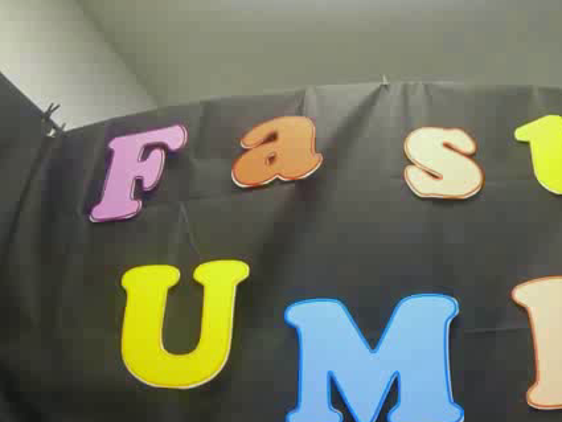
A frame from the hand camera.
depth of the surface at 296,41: 105.0 in
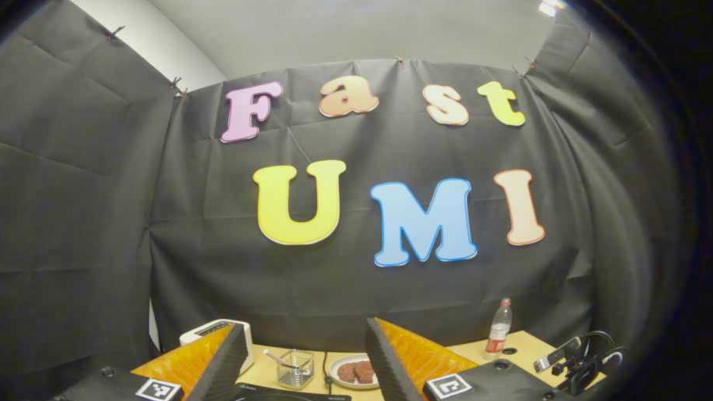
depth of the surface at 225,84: 44.6 in
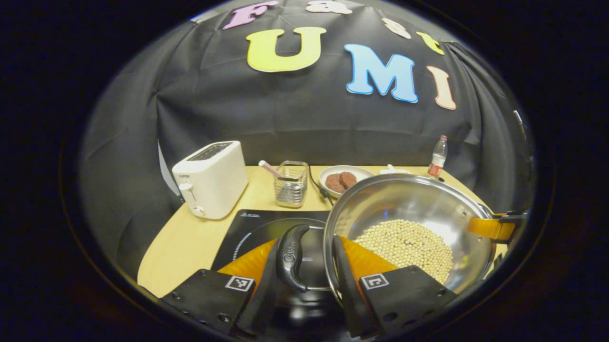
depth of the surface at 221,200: 13.8 in
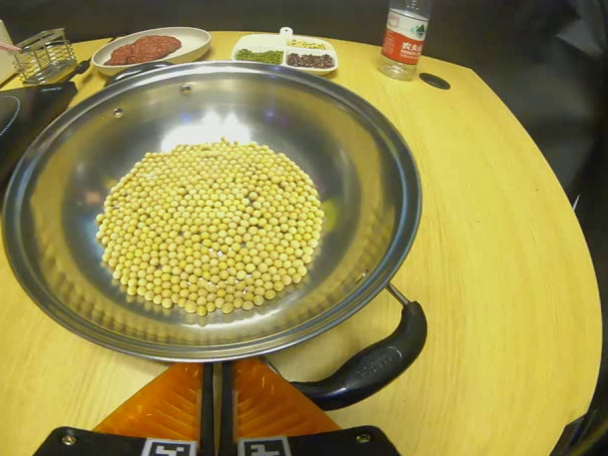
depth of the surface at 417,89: 17.7 in
